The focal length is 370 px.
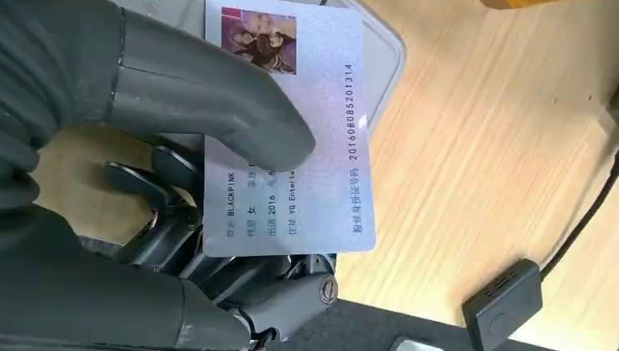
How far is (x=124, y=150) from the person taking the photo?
0.491 ft

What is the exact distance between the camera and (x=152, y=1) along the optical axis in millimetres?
137

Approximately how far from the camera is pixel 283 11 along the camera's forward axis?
142 millimetres

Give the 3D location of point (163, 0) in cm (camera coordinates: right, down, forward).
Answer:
(-5.5, -6.6, 13.8)

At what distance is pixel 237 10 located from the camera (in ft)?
0.454

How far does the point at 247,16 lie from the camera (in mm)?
139

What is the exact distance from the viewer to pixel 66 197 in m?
0.145

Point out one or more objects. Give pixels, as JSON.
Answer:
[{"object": "card", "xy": [328, 165]}]

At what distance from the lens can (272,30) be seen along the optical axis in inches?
5.47

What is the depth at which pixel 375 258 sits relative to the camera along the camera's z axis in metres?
0.231
